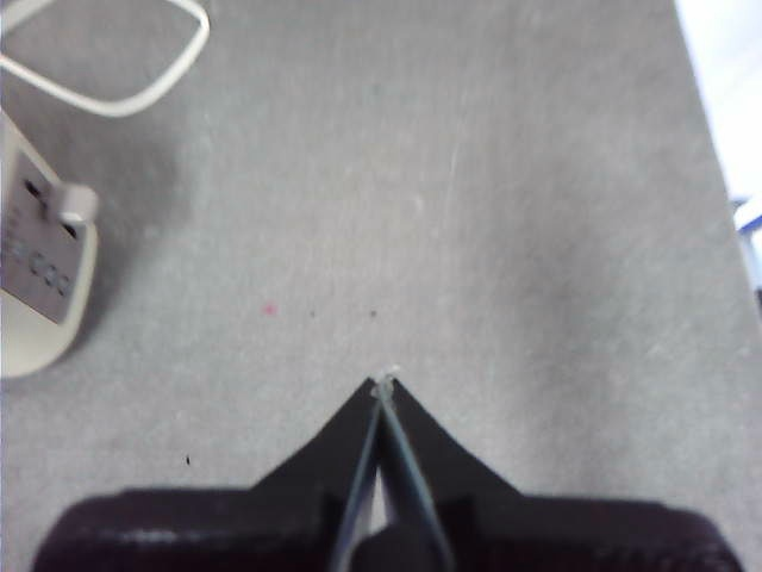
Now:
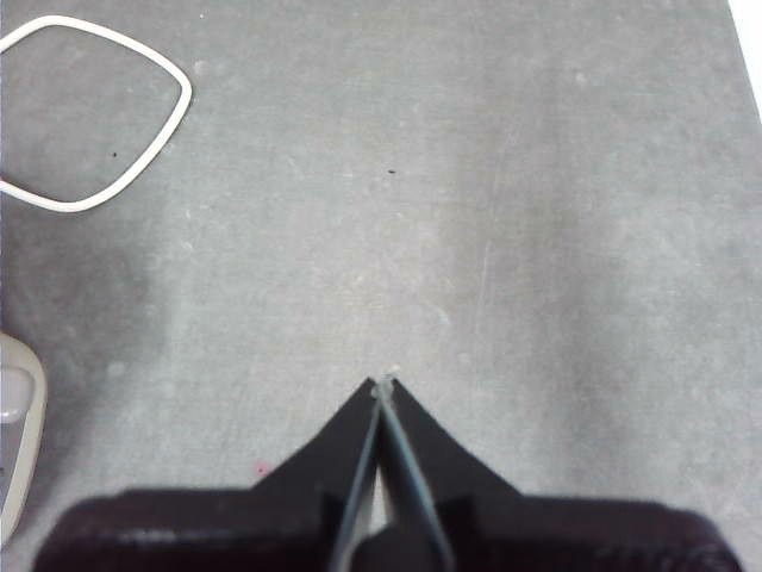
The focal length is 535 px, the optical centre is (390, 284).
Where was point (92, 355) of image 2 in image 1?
[132, 222]
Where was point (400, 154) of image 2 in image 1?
[381, 75]
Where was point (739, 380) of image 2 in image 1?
[665, 255]
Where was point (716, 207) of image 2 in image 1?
[649, 121]
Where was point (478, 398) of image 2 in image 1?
[444, 263]
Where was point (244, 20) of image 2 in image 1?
out of view
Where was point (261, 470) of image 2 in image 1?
[268, 310]
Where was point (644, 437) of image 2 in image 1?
[582, 296]
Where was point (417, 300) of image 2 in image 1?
[395, 189]
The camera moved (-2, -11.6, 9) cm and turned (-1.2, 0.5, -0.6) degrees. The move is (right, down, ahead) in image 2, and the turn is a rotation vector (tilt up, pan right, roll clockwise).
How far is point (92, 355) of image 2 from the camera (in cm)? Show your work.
In image 1: (132, 222)
Lens distortion: small
With the camera's turn undone = (132, 222) rotated by (1.2, -0.5, 0.6) degrees = (126, 208)
Disparity in y = 208 - 355 = -147 px
Pixels from centre = 208 - 284 = -76 px
Depth = (focal length * move down - pixels from centre * move ahead) / disparity = (535 * (-11.6) - (-76) * 9) / (-147) = (-6206 - (-684)) / (-147) = -5522 / (-147) = 37.6 cm
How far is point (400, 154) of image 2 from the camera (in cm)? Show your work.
In image 1: (381, 75)
Lens distortion: small
With the camera's turn undone = (381, 75) rotated by (1.2, -0.5, 0.6) degrees = (379, 62)
Disparity in y = 62 - 154 = -92 px
Pixels from centre = 62 - 284 = -222 px
Depth = (focal length * move down - pixels from centre * move ahead) / disparity = (535 * (-11.6) - (-222) * 9) / (-92) = (-6206 - (-1998)) / (-92) = -4208 / (-92) = 45.7 cm
